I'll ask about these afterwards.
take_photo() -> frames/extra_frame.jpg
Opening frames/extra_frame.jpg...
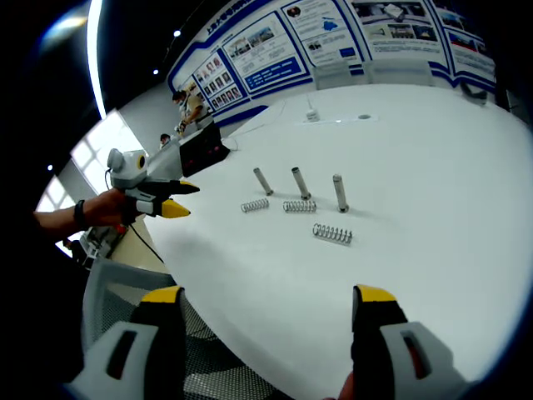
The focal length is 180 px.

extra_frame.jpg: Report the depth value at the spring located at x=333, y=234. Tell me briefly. Maybe 8.2 in.
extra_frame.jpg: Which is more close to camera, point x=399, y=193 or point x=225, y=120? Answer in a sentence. Pretty sure it's point x=399, y=193.
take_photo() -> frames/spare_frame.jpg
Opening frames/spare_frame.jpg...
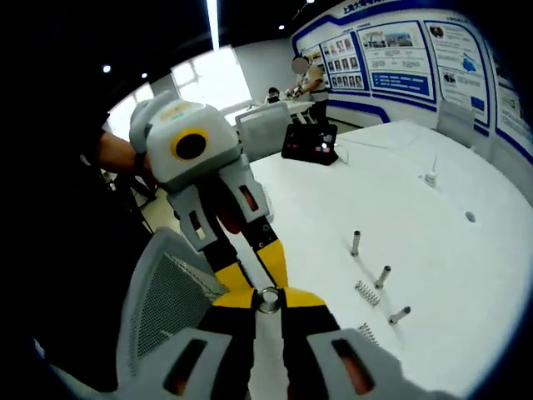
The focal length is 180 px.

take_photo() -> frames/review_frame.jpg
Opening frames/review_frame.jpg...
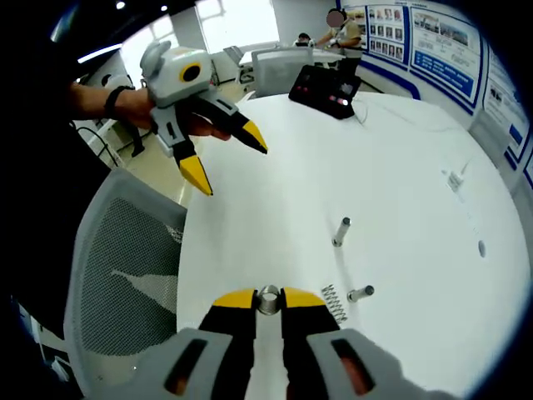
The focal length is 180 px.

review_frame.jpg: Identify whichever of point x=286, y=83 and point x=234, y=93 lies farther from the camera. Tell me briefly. Point x=234, y=93, I'd say.
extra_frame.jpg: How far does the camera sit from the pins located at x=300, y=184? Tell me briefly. 10.3 in.
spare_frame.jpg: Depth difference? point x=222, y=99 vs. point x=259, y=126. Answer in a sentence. It's 91.3 in farther away.
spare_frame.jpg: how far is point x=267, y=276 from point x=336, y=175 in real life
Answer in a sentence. The distance is about 14.0 in.
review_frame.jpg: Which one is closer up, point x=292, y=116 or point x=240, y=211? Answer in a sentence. Point x=240, y=211 is in front.
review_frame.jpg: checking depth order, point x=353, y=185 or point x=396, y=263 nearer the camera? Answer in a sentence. The closer one is point x=396, y=263.
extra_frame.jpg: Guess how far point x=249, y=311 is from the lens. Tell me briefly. 7.2 in from the camera.
